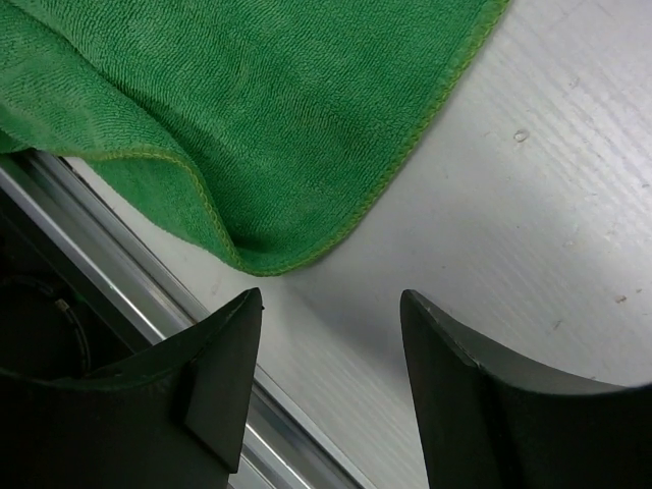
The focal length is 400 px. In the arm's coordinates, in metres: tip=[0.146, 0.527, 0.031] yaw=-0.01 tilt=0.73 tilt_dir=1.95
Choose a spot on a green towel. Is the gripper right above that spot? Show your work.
Green towel: at (252, 122)
Spot straight below the gripper: (343, 286)
Offset right in the picture ≈ -0.033 m
Offset up in the picture ≈ 0.064 m
Picture right, in the arm's axes = (cos(yaw), sin(yaw)) = (cos(-0.01), sin(-0.01)) = (1.000, -0.010)
Picture up, in the arm's axes = (-sin(yaw), cos(yaw)) = (0.010, 1.000)
Move = offset right * picture right + offset up * picture up = -0.033 * (1.000, -0.010) + 0.064 * (0.010, 1.000) = (-0.032, 0.064) m
Goal = tip + move = (0.146, 0.527) + (-0.032, 0.064) = (0.114, 0.591) m
Distance to move = sqrt((-0.032)^2 + 0.064^2) = 0.072 m
Lined up (within 0.02 m)? 0.072 >= 0.02, so no
